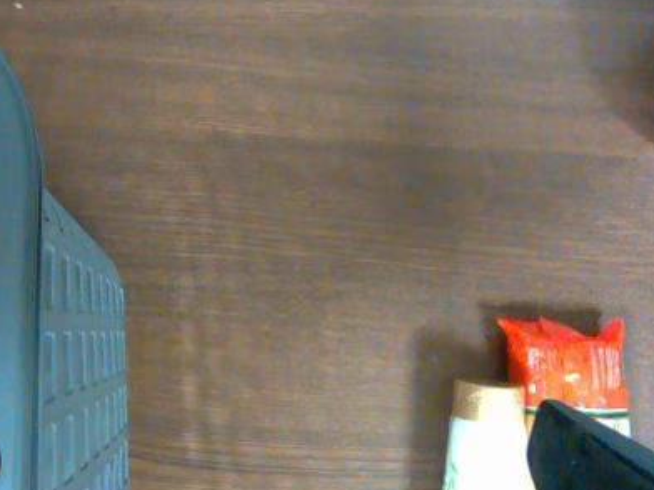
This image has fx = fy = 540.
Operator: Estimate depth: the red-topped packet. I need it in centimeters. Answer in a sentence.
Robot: The red-topped packet lies at roughly 38.1 centimetres from the camera.
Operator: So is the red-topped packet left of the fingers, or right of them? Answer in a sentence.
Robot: Relative to the end effector, the red-topped packet falls on the right.
